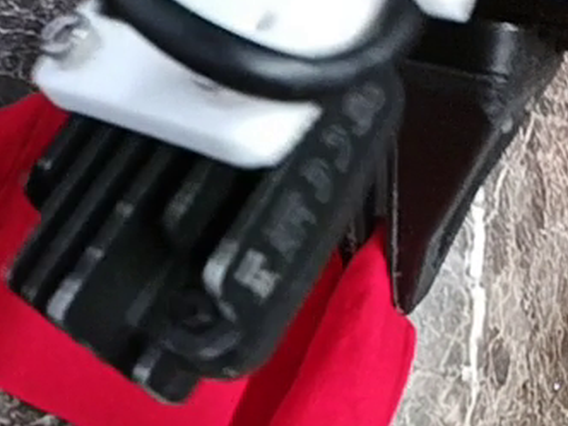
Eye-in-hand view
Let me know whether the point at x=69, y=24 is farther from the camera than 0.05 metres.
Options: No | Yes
Yes
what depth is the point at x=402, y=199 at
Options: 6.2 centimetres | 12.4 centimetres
12.4 centimetres
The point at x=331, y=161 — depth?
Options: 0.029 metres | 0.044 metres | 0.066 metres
0.066 metres
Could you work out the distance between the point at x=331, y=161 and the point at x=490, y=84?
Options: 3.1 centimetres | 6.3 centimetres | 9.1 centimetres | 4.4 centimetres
4.4 centimetres
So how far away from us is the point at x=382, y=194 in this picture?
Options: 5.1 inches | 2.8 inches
5.1 inches
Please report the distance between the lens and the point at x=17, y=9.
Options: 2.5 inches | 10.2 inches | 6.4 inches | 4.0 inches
6.4 inches
